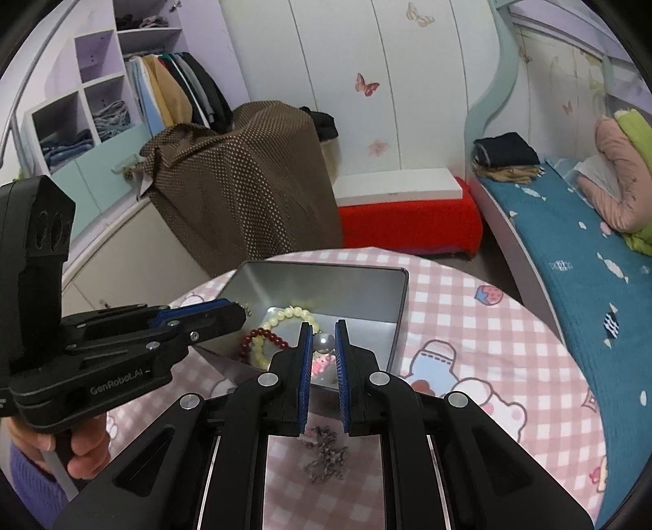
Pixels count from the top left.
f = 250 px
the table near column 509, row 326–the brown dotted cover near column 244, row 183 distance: 685 millimetres
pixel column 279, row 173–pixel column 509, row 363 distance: 756 millimetres
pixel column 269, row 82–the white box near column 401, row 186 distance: 911 millimetres
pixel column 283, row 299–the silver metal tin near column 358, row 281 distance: 89 millimetres
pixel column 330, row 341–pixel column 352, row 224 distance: 1089 millimetres
